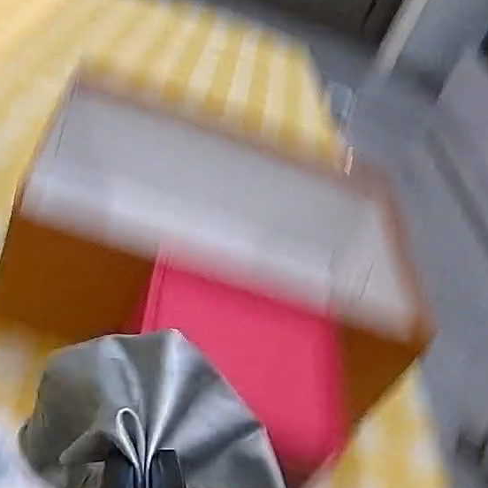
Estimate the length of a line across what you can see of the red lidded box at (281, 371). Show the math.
Real span ≈ 13.1 cm
Edge pixels: (180, 266), (345, 438)
Span in pixels = √((345 - 180)² + (438 - 266)²) = 238 px
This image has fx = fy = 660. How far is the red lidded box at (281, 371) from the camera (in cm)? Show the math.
Depth = focal length · real span / span in pixels = 660 · 13.1 / 238 = 36.3 cm
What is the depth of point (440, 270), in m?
1.518
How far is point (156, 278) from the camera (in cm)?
35.6
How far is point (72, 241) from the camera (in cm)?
37.9
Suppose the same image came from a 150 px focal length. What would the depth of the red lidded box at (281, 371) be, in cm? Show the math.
Depth = focal length · real span / span in pixels = 150 · 13.1 / 238 = 8.3 cm
